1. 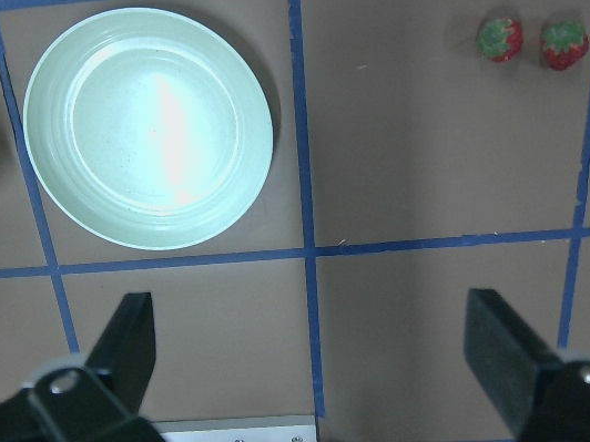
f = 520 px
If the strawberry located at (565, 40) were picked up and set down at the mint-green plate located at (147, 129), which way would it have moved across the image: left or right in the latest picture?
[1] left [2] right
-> [1]
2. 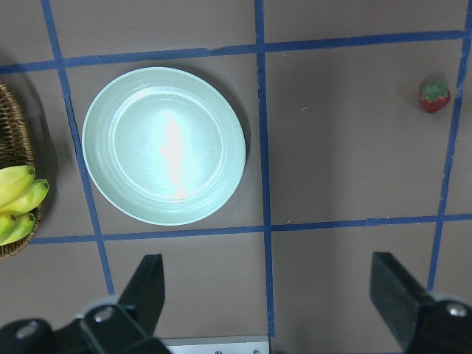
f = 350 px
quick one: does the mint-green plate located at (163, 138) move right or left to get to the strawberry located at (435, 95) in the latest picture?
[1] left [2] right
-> [2]
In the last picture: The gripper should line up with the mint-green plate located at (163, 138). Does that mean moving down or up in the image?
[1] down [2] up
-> [2]
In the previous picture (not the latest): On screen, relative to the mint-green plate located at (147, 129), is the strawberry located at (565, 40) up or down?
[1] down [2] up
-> [2]
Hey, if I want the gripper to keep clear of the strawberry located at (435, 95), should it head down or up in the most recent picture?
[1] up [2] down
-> [2]
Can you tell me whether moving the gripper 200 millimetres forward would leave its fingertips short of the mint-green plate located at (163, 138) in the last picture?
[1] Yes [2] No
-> [1]
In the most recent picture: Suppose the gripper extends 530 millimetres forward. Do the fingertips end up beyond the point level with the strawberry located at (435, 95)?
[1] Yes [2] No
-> [1]
